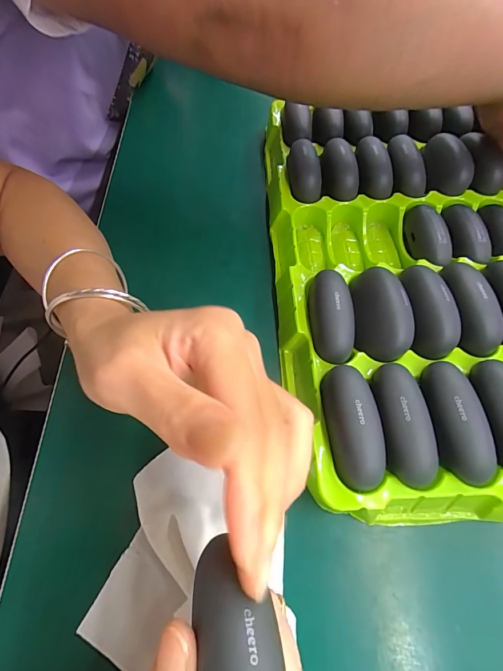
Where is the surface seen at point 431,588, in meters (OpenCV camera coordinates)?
(0.096, 0.134, 0.181)

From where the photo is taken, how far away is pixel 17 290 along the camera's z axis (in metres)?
1.034

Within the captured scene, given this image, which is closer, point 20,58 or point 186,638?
point 186,638

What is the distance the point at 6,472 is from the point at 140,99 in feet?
1.506

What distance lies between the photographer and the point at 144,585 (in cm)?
18.4

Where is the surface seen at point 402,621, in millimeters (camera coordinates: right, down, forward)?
(77, 146, 175)

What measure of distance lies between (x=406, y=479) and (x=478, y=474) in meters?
0.039

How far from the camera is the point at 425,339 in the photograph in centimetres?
21.3

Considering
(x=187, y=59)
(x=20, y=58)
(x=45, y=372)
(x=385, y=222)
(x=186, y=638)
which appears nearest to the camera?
(x=186, y=638)

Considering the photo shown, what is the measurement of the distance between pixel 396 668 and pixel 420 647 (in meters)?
0.016

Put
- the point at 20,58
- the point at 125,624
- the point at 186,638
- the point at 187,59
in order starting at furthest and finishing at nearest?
the point at 20,58 > the point at 187,59 > the point at 125,624 > the point at 186,638

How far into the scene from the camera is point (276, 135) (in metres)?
0.341

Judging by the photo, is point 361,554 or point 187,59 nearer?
point 361,554

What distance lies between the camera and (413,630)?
0.567ft

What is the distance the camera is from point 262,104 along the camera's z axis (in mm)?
351

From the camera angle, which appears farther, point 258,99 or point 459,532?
point 258,99

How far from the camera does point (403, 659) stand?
0.168 m

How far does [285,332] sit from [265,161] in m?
0.209

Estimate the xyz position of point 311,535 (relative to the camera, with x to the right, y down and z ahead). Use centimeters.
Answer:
(3.4, 11.3, 19.3)

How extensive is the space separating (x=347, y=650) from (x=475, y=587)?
7.6 centimetres

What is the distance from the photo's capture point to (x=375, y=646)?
17.0 cm

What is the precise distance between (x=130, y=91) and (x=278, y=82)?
0.270 metres

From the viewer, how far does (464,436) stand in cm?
18.7
